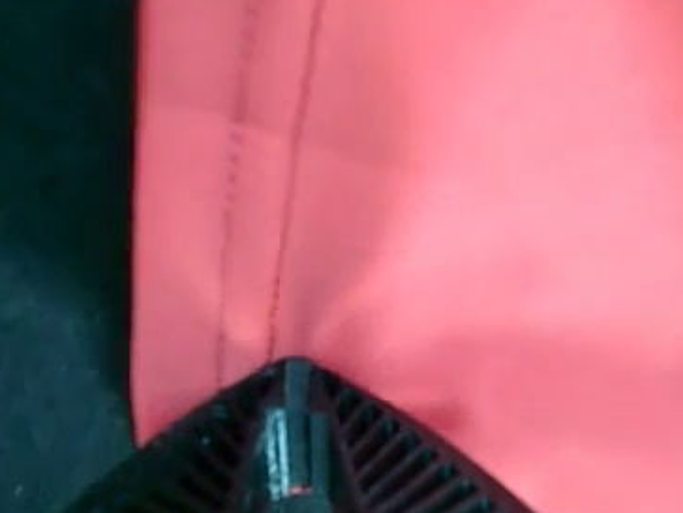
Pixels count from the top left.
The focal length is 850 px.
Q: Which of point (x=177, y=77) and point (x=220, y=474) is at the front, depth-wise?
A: point (x=220, y=474)
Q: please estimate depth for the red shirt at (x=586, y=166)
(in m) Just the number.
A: 0.125
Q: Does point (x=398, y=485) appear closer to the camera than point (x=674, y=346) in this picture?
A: Yes
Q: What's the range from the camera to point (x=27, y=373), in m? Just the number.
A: 0.146
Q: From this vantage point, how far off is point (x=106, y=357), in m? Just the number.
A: 0.143
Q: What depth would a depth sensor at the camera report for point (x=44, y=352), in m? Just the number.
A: 0.144
